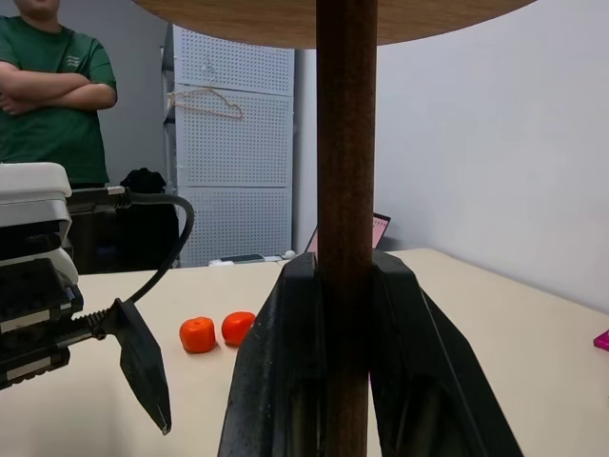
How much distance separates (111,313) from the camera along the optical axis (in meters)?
0.196

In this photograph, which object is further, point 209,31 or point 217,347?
point 217,347

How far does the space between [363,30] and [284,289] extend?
2.13 inches

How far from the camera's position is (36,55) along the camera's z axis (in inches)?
46.15

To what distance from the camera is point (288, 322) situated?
66 millimetres

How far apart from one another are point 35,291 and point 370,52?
17.0cm

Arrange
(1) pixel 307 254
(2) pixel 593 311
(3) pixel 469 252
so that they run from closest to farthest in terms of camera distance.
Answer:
(1) pixel 307 254 → (2) pixel 593 311 → (3) pixel 469 252

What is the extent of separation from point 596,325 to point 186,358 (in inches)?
21.30

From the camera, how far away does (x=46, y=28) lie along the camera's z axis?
46.17 inches

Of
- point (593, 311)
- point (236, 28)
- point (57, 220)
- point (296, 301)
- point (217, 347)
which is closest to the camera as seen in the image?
point (296, 301)

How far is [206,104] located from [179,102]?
3.47 inches

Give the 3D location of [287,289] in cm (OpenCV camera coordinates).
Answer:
(-0.2, 1.2, 7.4)

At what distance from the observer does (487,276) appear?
2.289ft

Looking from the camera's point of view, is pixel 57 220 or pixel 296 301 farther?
pixel 57 220

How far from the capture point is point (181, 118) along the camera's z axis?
121.8cm

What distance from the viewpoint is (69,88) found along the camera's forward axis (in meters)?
1.196

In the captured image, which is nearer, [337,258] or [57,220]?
[337,258]

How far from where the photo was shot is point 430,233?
88.9 centimetres

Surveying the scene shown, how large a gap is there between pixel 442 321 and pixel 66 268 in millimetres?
179

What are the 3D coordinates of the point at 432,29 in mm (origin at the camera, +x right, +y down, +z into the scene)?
(41, -62, 116)

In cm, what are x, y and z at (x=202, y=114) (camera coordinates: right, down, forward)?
(-32.5, -37.9, 124.0)

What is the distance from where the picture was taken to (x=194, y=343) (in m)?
0.406

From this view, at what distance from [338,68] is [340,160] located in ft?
0.061
